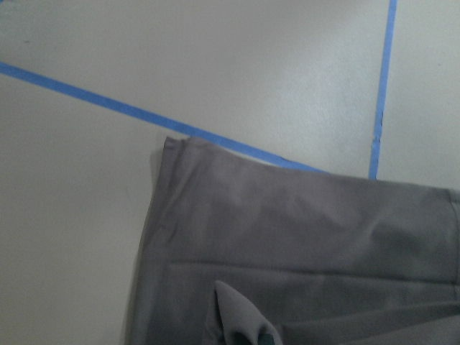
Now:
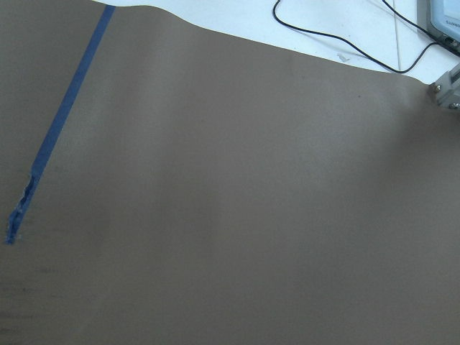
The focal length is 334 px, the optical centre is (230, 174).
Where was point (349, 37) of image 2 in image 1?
out of view
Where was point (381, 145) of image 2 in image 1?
out of view
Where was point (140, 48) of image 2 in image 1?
out of view
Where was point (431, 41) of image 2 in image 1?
out of view
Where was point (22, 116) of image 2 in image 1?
out of view
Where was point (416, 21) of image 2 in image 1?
out of view
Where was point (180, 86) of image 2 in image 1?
out of view
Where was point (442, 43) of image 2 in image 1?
out of view
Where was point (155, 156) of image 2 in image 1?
out of view
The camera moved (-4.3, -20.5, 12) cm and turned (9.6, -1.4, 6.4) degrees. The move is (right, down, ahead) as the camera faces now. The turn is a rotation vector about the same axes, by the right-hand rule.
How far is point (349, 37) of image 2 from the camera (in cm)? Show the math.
In image 1: out of view, so can't triangulate
Depth by eye ≈ 55.1 cm
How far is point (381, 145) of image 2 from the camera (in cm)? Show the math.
In image 1: out of view, so can't triangulate
Depth by eye ≈ 34.1 cm
